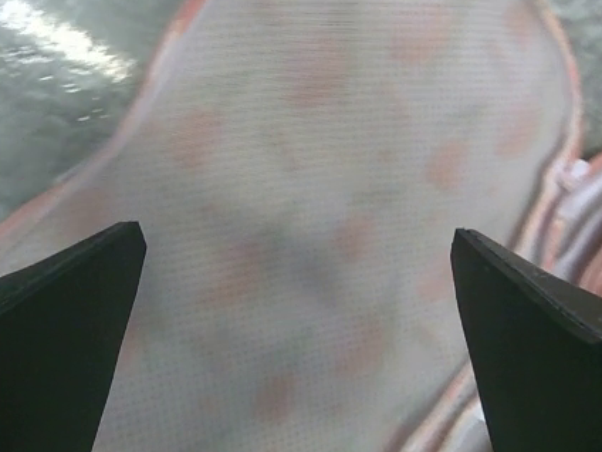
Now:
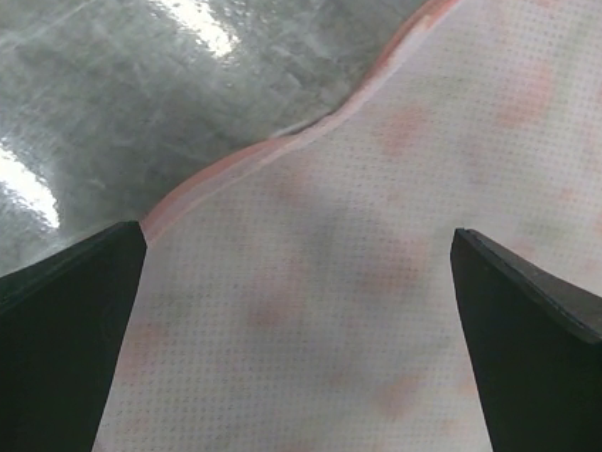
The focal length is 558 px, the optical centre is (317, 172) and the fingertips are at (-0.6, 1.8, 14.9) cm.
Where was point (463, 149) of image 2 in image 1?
[267, 141]
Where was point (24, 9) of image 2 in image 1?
out of view
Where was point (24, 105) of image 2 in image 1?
out of view
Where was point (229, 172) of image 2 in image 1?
[17, 228]
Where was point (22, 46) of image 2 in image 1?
out of view
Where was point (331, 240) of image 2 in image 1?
[153, 267]
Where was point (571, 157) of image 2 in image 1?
[380, 118]
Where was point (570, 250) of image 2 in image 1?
[411, 208]
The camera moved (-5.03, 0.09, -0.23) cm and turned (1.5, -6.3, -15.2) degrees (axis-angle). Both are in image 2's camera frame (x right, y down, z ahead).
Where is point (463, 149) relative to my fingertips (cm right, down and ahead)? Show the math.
Match in image 1: (267, 141)
Lens distortion: small
With the camera's turn undone = (267, 141) rotated by (-1.5, 6.3, 15.2) degrees = (336, 152)
Disparity in x = 336 - 463 = -127 px
Pixels from centre = 336 - 317 = 19 px
Depth = (focal length * move right - pixels from centre * move ahead) / disparity = (558 * (-5.03) - 19 * (-0.23)) / (-127) = (-2806.74 - (-4.37)) / (-127) = -2802.37 / (-127) = 22.1 cm
Right of the camera = (x - centre x) * depth / focal length = (463 - 317) * 22.1 / 558 = 5.8 cm
Down from the camera = (y - centre y) * depth / focal length = (149 - 172) * 22.1 / 558 = -0.9 cm
From the fingertips = (right, down, depth) - fingertips = (5.8, -0.9, 22.1) - (-0.6, 1.8, 14.9) = (6.4, -2.7, 7.2) cm
Would closing now pinch that exact spot? no
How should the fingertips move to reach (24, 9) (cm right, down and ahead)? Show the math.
Match in image 1: out of view, so can't triangulate
Depth ~ 16.8 cm
Right of the camera = (x - centre x) * depth / focal length = (24 - 317) * 16.8 / 558 = -8.8 cm
Down from the camera = (y - centre y) * depth / focal length = (9 - 172) * 16.8 / 558 = -4.9 cm
From the fingertips = (right, down, depth) - fingertips = (-8.8, -4.9, 16.8) - (-0.6, 1.8, 14.9) = (-8.2, -6.7, 1.9) cm
Would closing now pinch that exact spot? no
